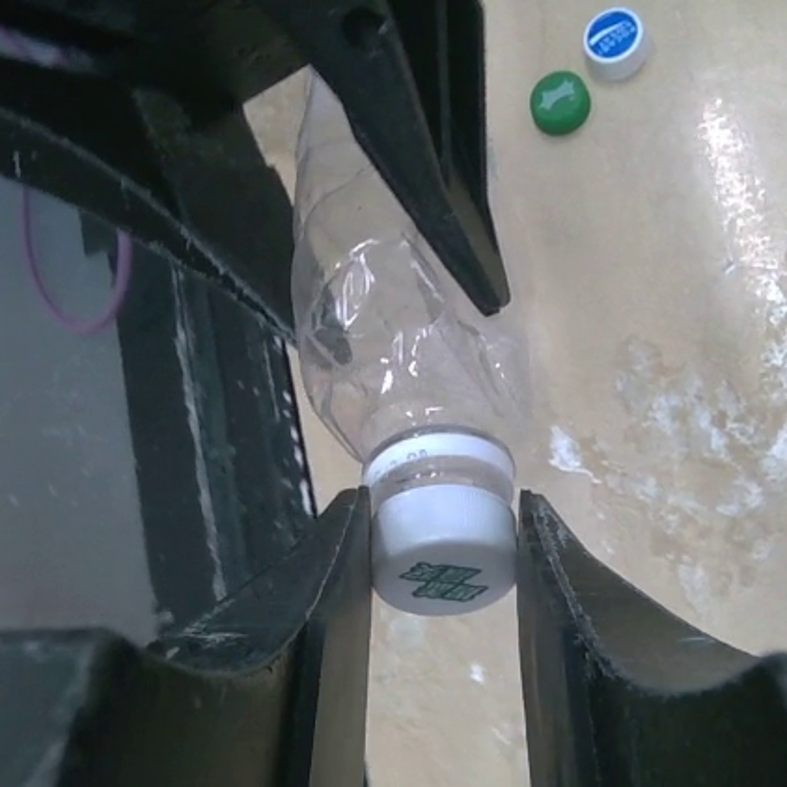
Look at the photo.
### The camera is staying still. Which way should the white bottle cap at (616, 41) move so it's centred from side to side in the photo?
Left

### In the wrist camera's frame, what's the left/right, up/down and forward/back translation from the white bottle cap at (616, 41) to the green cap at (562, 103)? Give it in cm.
Left 2.5 centimeters, down 2.7 centimeters and forward 0.8 centimeters

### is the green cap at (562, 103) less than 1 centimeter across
No

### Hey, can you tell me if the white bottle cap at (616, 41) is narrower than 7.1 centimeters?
Yes

